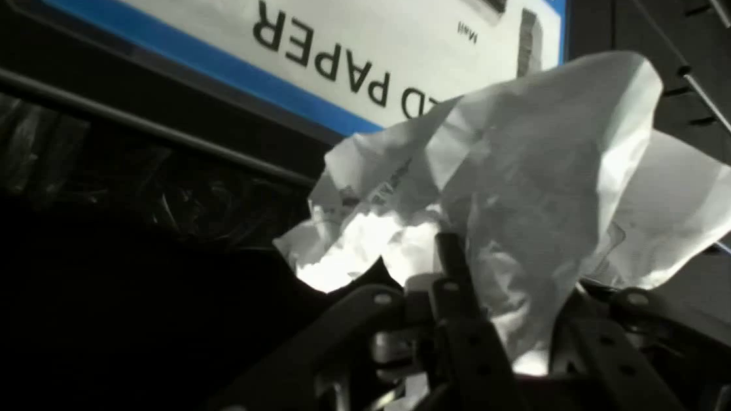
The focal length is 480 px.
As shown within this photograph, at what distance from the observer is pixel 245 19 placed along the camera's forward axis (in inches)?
7.01

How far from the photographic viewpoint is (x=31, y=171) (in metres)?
0.451

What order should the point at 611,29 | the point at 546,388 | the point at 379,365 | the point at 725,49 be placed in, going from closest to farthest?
the point at 546,388, the point at 379,365, the point at 611,29, the point at 725,49

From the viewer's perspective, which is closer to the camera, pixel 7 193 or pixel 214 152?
pixel 214 152

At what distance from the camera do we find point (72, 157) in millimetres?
469

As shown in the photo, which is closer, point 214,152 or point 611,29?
point 214,152

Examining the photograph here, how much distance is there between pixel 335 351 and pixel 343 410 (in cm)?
1.3

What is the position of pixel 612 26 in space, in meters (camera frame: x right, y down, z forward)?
(0.207, -0.150, 0.391)

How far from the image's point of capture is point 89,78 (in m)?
0.145

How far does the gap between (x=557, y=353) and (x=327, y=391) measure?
51mm

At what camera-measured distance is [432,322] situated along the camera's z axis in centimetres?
12.0

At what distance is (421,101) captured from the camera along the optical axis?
233mm

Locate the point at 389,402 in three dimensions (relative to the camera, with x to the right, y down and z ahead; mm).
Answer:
(6, 49, 119)

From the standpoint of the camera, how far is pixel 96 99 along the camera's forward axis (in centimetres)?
14.6

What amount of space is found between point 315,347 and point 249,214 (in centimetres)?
49.3

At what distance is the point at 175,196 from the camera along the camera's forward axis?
527mm

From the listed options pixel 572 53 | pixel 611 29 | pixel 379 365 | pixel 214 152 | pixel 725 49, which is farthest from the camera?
pixel 725 49

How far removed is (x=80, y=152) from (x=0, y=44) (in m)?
0.383

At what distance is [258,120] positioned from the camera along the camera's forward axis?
178 millimetres

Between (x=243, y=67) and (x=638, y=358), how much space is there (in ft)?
0.497

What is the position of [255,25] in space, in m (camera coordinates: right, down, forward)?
(-0.041, -0.067, 0.180)

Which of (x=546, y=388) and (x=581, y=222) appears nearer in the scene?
(x=546, y=388)

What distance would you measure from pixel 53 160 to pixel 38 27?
0.378 meters
